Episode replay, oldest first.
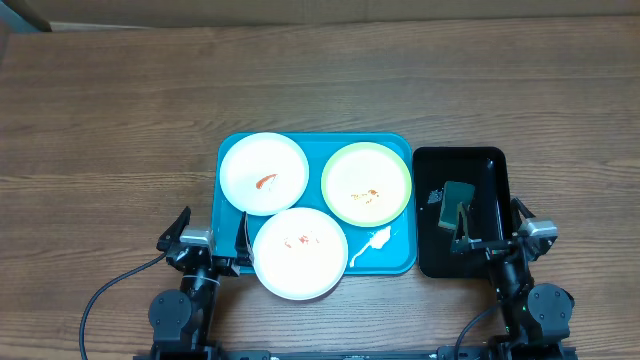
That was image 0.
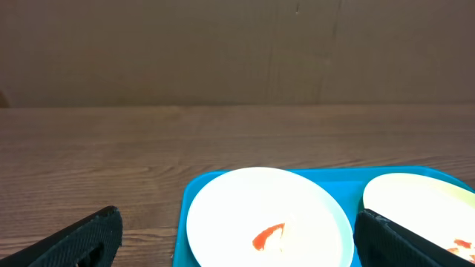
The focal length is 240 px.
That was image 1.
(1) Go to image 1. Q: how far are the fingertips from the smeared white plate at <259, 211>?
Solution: around 225 millimetres
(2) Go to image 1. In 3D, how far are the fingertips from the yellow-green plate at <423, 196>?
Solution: around 363 millimetres
